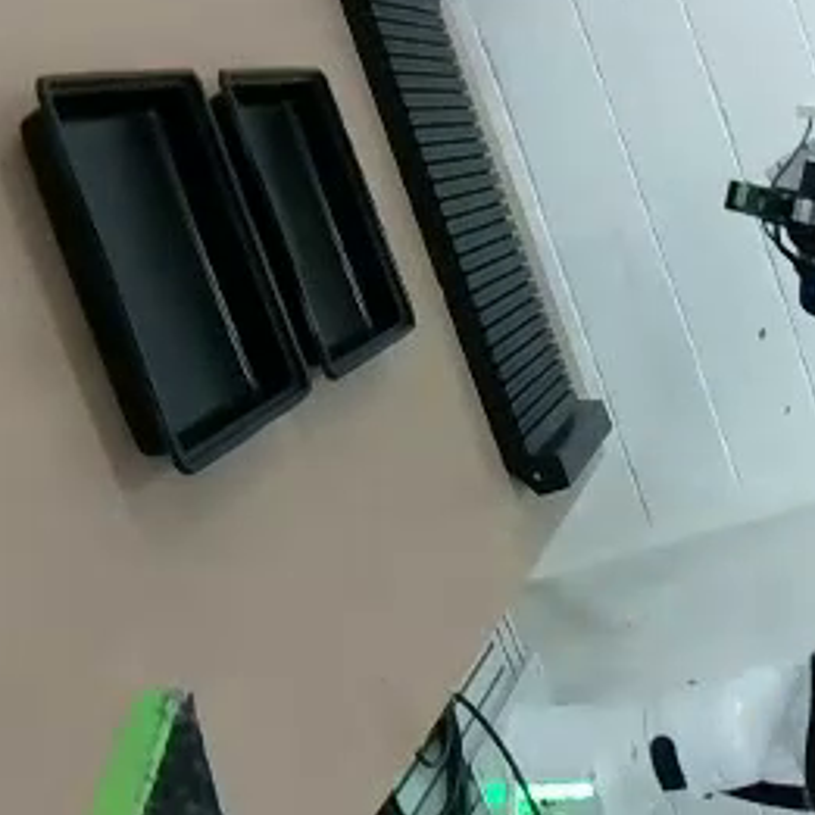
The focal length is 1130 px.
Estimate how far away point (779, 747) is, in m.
0.981
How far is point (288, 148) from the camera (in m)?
0.708
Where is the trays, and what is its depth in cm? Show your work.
Location: (163, 266)
Endpoints: (97, 75), (235, 444)
Apparent span = √((235 − 97)² + (444 − 75)²) = 394 px
True span ≈ 18.8 cm
Distance from the camera = focal length × true span ÷ apparent span = 1130 × 18.8 ÷ 394 = 53.9 cm
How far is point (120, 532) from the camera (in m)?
0.466
